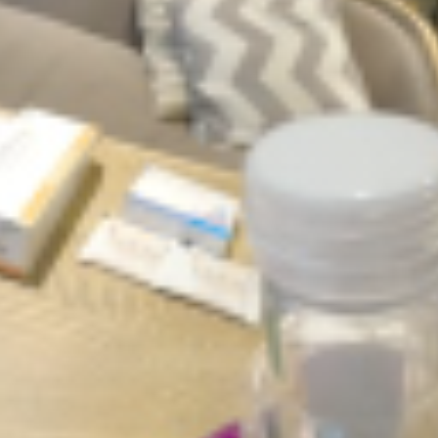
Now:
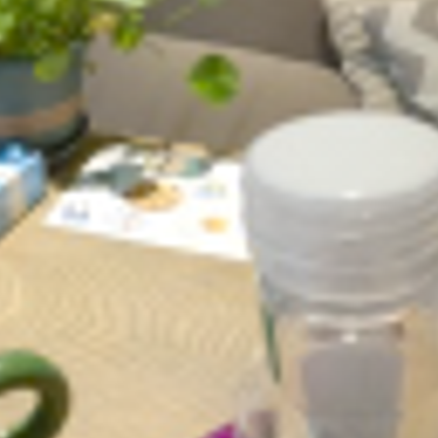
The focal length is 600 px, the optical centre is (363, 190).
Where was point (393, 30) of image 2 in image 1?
[192, 17]
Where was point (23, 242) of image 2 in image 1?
out of view
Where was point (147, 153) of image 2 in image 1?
out of view
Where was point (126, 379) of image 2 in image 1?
out of view
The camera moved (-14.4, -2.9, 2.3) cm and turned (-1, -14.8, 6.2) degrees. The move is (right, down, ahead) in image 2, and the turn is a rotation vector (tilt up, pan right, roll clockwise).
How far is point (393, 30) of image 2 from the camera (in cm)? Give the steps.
Match in image 1: (192, 17)
Lens distortion: too large to triangulate
Depth ≈ 121.7 cm
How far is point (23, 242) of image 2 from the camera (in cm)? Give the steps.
Match in image 1: out of view, so can't triangulate
Depth ≈ 41.3 cm
